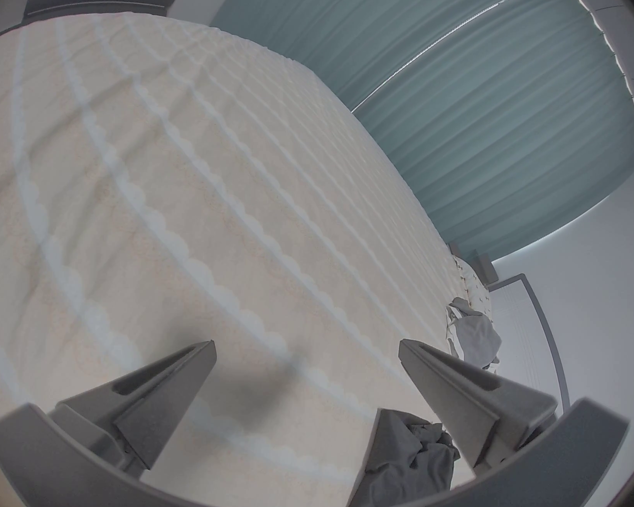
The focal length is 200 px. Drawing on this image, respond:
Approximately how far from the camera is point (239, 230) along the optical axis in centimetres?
18.2

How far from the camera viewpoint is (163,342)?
103mm

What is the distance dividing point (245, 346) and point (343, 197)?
30.2 centimetres

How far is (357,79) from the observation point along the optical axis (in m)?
1.092

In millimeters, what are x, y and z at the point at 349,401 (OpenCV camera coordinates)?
(37, 159, 186)

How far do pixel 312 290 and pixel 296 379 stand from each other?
9.2 cm

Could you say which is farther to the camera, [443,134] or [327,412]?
[443,134]

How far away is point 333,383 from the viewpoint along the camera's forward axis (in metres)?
0.183

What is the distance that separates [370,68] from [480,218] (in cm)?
137.4

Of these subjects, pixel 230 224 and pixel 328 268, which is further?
pixel 328 268

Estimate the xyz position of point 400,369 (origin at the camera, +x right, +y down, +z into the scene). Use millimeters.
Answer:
(130, 180, 273)

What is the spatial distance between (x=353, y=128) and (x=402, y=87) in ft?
2.524

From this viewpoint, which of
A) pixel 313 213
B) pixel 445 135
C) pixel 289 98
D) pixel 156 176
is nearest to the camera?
pixel 156 176

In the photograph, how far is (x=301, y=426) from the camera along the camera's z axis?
5.51 inches

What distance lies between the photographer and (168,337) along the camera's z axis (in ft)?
0.348

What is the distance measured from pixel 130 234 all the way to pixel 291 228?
6.47 inches

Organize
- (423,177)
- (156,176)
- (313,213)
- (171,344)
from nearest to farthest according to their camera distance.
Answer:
(171,344) → (156,176) → (313,213) → (423,177)

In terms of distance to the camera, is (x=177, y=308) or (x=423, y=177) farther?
(x=423, y=177)

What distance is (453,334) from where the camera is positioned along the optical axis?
0.505 meters

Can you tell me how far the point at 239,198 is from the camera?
7.74 inches

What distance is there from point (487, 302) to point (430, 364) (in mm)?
1471

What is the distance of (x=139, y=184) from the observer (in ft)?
0.405

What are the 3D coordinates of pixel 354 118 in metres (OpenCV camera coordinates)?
(0.210, -0.717, 0.931)
